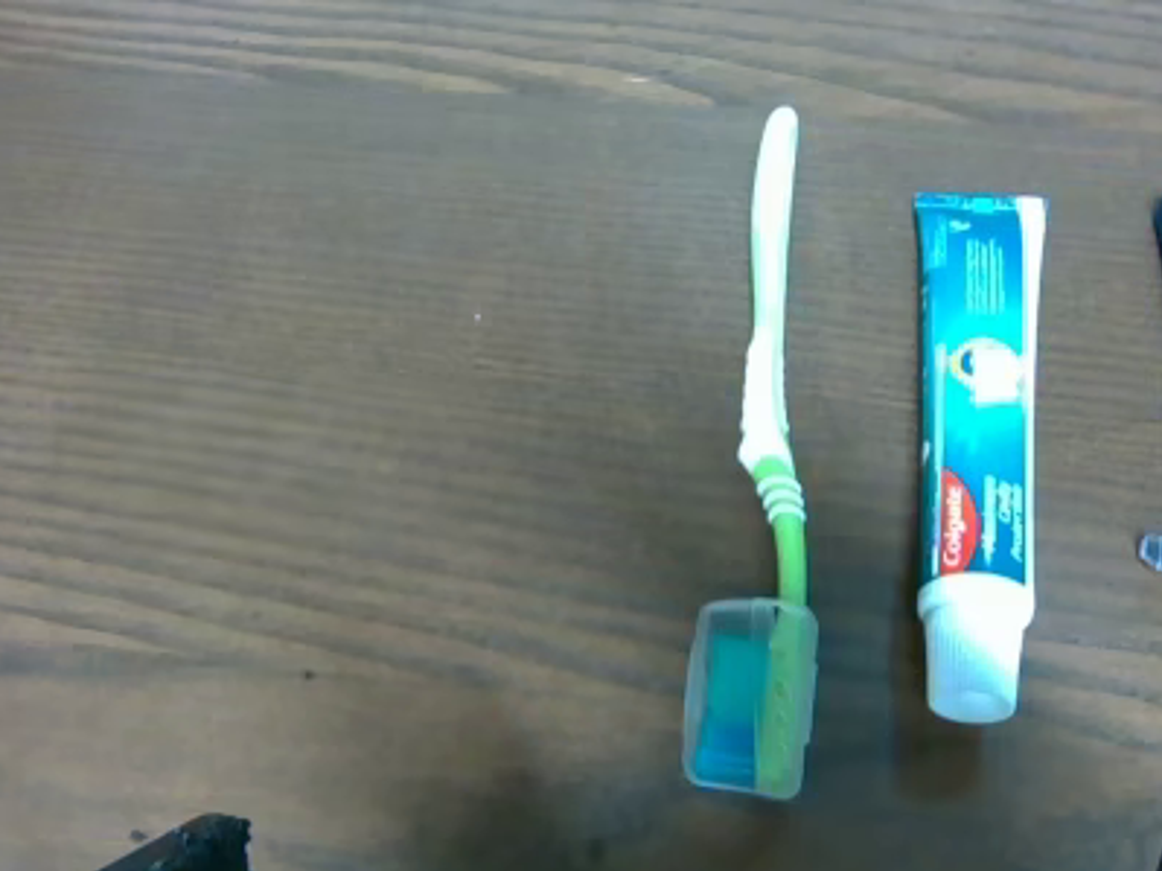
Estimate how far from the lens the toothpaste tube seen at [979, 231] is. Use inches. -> 9.2 in
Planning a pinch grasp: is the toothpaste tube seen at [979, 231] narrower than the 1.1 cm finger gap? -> No
